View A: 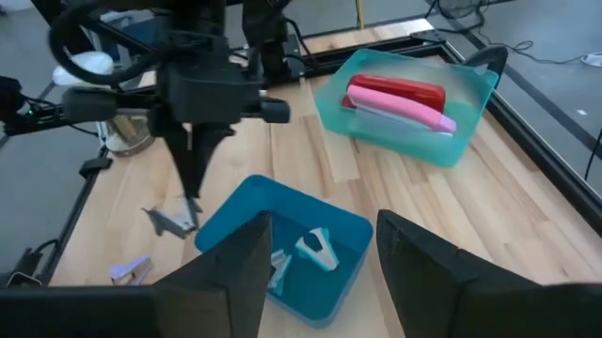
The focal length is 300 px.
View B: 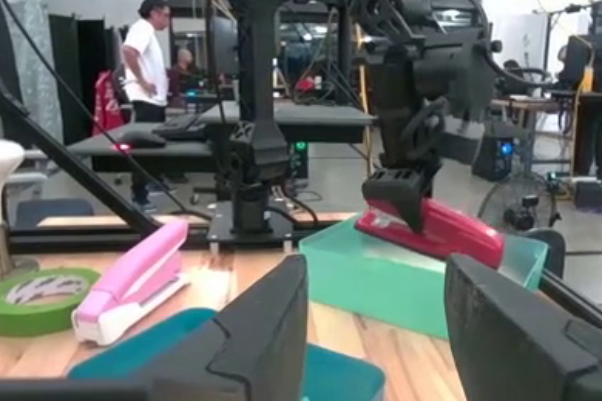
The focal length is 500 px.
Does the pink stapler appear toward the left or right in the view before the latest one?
right
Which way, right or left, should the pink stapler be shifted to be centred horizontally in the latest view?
right
